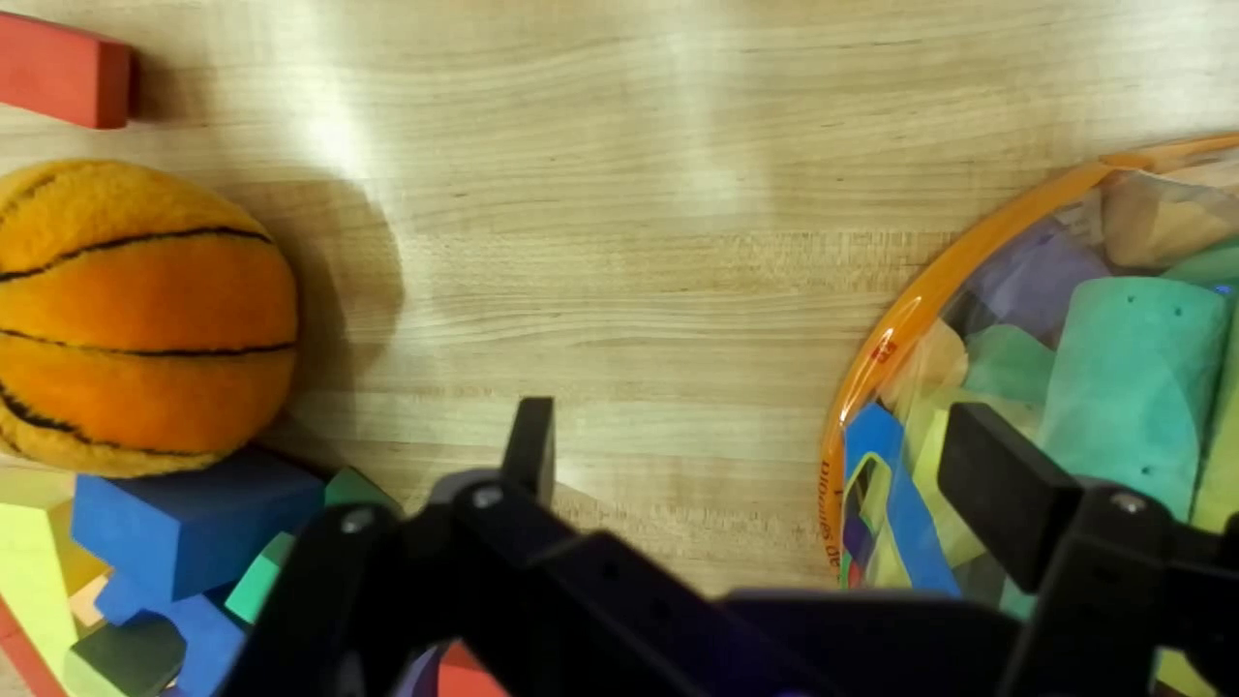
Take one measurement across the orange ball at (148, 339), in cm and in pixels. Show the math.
True size: about 12.4 cm
Endpoints: (148, 168), (148, 473)
Apparent size = 473 - 168 = 305 px
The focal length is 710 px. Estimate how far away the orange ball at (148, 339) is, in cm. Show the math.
Distance from the camera = focal length * true size / apparent size = 710 * 12.4 / 305 = 28.9 cm
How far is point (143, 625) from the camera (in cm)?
32.9
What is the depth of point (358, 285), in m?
0.343
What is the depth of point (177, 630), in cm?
33.2
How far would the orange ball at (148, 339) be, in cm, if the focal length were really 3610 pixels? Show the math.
Distance from the camera = focal length * true size / apparent size = 3610 * 12.4 / 305 = 146.8 cm
